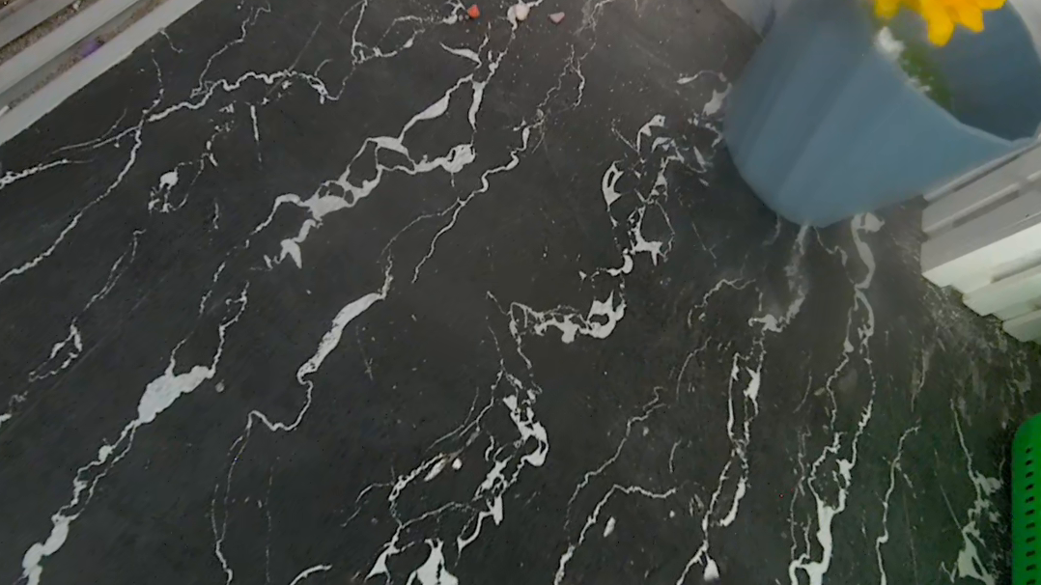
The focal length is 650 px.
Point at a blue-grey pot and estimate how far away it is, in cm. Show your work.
Position in the image: (845, 143)
Edge pixels: (771, 28), (977, 165)
Size in the image = √((977 − 771)² + (165 − 28)²) = 247 px
True size ≈ 12.0 cm
Distance from the camera = focal length × true size ÷ size in the image = 650 × 12.0 ÷ 247 = 31.6 cm
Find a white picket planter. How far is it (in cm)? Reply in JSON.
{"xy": [1013, 247], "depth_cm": 39.0}
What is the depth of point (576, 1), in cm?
41.5
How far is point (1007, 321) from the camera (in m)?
0.443
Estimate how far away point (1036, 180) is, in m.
0.388
